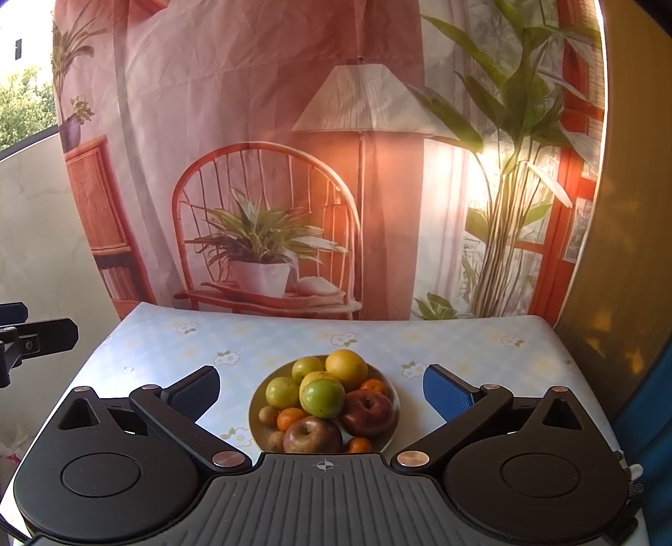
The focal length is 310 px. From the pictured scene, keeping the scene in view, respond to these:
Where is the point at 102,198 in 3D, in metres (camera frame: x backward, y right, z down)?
(-0.593, -0.525, -0.225)

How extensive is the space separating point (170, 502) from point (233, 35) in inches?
23.60

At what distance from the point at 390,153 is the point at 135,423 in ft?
1.705

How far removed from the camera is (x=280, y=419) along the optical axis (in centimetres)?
36.7

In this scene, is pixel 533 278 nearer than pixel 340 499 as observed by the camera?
No

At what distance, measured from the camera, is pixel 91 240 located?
2.196 feet

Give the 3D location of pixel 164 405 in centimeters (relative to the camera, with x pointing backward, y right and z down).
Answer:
(-7.6, -4.4, 3.1)

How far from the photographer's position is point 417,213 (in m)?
0.543

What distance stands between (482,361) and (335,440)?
0.929 ft

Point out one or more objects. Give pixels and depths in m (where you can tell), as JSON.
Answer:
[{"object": "plate", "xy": [257, 403], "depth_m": 0.395}, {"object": "table", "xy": [261, 340], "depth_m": 0.536}, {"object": "wooden panel", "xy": [622, 269]}]

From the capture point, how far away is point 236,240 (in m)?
0.622

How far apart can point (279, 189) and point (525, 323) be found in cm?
53.2

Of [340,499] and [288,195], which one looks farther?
[288,195]

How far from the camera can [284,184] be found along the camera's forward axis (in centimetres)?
53.8

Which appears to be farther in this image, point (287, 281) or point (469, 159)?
point (287, 281)

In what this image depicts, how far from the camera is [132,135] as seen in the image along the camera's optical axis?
0.505 meters

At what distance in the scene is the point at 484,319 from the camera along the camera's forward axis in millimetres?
542

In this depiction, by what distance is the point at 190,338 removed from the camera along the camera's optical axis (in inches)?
21.64
